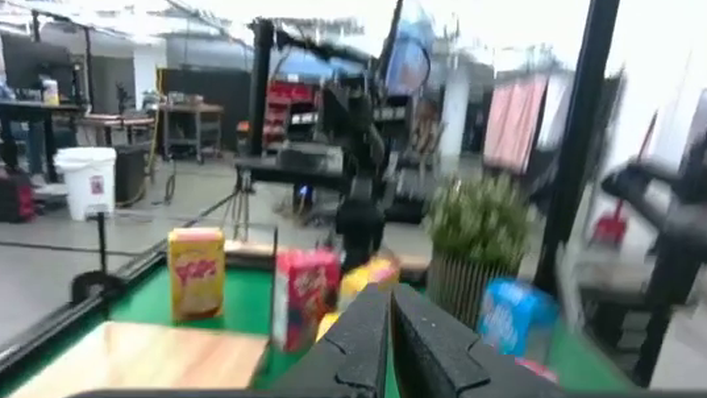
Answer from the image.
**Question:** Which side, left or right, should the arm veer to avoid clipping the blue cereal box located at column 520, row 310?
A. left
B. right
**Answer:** A

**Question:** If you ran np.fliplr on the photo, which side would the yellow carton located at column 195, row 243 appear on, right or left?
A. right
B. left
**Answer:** A

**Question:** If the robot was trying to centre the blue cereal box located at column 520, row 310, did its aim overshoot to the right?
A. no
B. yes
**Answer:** A

